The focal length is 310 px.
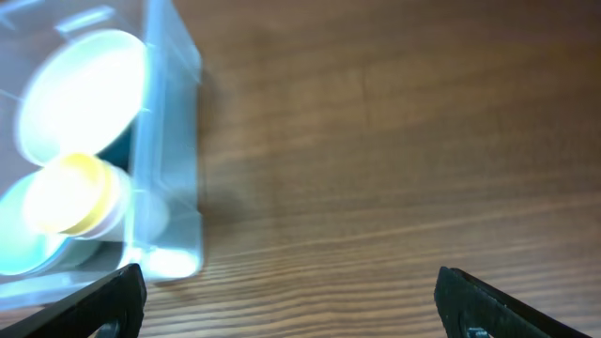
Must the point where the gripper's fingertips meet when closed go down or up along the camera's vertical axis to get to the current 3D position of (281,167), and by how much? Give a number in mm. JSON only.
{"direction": "up", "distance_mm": 35}

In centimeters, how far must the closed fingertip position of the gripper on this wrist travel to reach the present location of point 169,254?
23.7

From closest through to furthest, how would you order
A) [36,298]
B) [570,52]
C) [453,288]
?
[453,288]
[36,298]
[570,52]

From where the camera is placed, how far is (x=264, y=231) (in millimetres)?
347

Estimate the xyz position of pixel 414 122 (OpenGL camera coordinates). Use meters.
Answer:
(0.138, 0.054, -0.359)

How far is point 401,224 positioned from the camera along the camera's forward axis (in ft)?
1.045

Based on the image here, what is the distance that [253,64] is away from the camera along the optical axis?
17.68 inches

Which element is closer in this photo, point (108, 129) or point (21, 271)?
point (21, 271)

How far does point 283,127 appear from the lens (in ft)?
1.298

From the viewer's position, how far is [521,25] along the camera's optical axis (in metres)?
0.379

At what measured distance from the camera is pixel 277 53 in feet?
1.466

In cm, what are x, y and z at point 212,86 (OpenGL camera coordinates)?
(-12.5, 12.0, -44.9)

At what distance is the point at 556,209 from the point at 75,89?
0.618 meters

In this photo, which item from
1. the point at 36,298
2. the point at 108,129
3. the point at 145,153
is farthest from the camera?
the point at 108,129

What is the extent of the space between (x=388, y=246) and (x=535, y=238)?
0.449ft

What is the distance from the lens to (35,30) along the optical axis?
16.45 inches

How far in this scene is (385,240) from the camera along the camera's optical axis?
31.6cm

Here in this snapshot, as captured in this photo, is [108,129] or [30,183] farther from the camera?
[108,129]

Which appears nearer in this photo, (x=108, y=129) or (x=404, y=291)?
(x=404, y=291)

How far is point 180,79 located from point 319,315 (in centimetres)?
32.6

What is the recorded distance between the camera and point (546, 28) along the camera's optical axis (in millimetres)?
371

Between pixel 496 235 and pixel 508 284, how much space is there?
4.5 centimetres

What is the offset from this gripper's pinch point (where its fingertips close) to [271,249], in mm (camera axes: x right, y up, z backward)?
(-28, -55, -243)

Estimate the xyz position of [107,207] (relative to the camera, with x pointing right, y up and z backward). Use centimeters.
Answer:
(-16.7, -3.5, -26.6)

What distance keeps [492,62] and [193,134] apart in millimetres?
388

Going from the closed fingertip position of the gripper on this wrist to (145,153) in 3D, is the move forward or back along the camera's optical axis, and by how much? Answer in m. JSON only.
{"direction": "forward", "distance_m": 0.164}

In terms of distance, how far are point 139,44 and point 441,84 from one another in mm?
384
